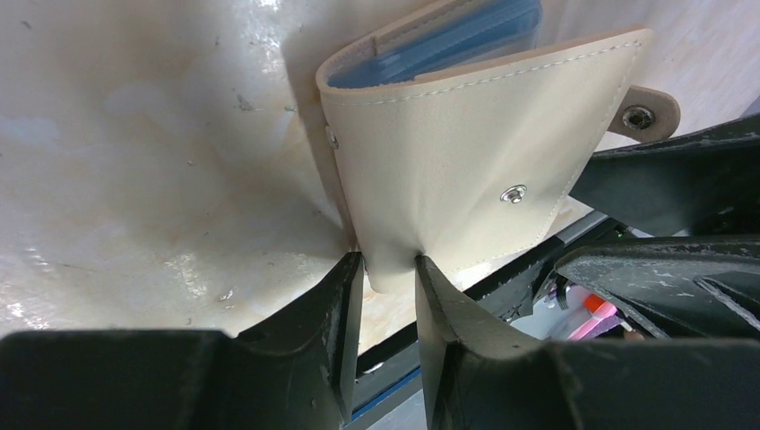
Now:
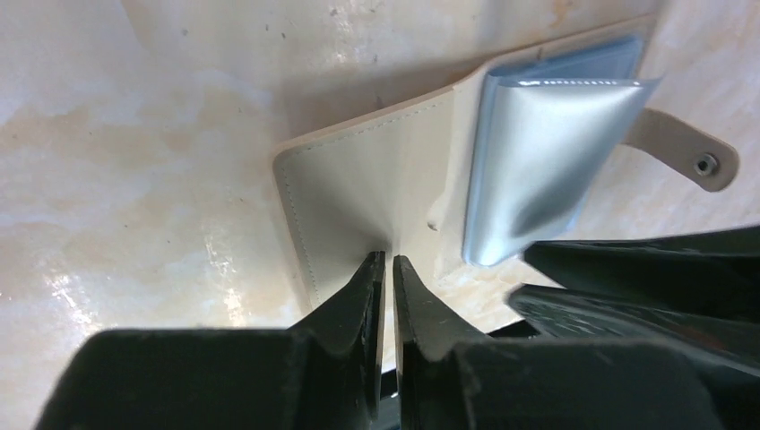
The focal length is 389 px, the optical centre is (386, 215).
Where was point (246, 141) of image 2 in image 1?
[37, 193]
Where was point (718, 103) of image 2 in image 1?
[663, 35]
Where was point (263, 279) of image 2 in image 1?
hidden
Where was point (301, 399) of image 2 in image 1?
on the gripper
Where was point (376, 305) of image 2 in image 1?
on the gripper
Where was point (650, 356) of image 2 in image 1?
on the gripper
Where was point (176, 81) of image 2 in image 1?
out of view
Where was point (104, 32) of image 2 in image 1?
out of view
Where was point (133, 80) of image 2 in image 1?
out of view
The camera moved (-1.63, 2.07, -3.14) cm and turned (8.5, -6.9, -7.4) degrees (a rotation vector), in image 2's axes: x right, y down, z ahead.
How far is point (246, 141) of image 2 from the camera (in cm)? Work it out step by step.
In image 1: (37, 193)
Lens distortion: small
Without the rotation = (37, 193) rotated by (-8.5, 6.9, 7.4) degrees = (117, 212)
Shift in x = 117 - 246 = -129 px
Pixels from centre = 117 - 386 = -269 px
Depth = (focal length × move right - pixels from centre × move ahead) / shift = (389 × (-1.63) - (-269) × (-3.14)) / (-129) = (-634.07 - 844.66) / (-129) = -1478.73 / (-129) = 11.5 cm
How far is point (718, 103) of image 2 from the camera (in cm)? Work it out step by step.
In image 1: (663, 35)
Lens distortion: small
Without the rotation = (663, 35) rotated by (-8.5, 6.9, 7.4) degrees = (742, 128)
Shift in y = 128 - 103 = 25 px
Pixels from centre = 128 - 215 = -87 px
Depth = (focal length × move down - pixels from centre × move ahead) / shift = (389 × 2.07 - (-87) × (-3.14)) / 25 = (805.23 - 273.18) / 25 = 532.05 / 25 = 21.3 cm
